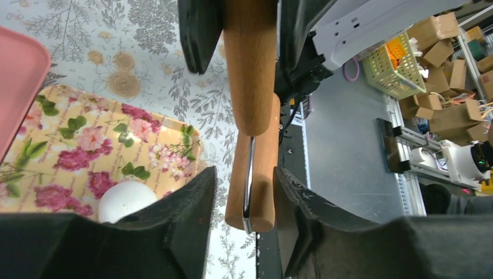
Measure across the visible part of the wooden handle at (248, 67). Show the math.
Real size ≈ 2.1 cm
Endpoints: (227, 67), (274, 67)
Size in pixels = 274 - 227 = 47 px
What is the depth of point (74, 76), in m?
0.34
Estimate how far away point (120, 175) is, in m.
0.33
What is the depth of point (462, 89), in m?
2.93
